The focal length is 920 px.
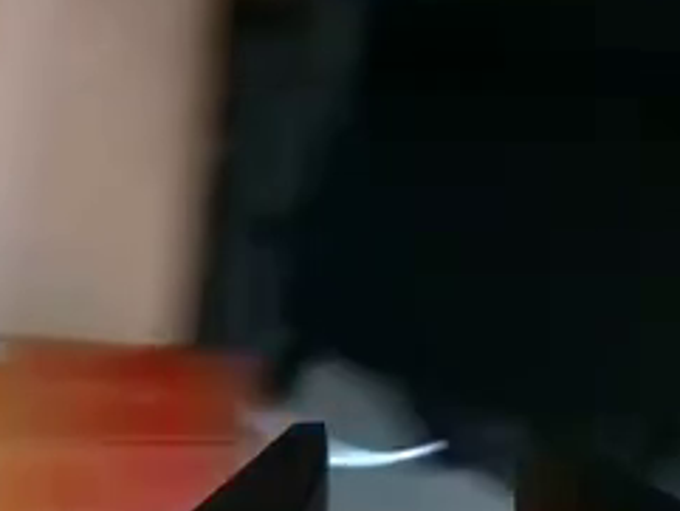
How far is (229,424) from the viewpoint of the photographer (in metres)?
0.214

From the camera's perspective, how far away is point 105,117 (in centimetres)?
25.9

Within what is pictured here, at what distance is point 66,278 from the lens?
0.821 feet

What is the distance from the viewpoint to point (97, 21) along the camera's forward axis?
26.1cm

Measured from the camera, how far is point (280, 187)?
27.8 centimetres

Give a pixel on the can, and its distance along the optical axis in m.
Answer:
(29, 472), 0.183 m

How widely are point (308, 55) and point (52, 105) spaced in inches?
2.86

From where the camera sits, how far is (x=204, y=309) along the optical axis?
10.58 inches

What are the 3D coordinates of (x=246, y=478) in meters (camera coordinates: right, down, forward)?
(-0.009, 0.022, 0.088)

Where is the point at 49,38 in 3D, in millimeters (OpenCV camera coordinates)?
(-80, -60, 254)

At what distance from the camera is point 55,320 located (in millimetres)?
248

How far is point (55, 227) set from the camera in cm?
25.0
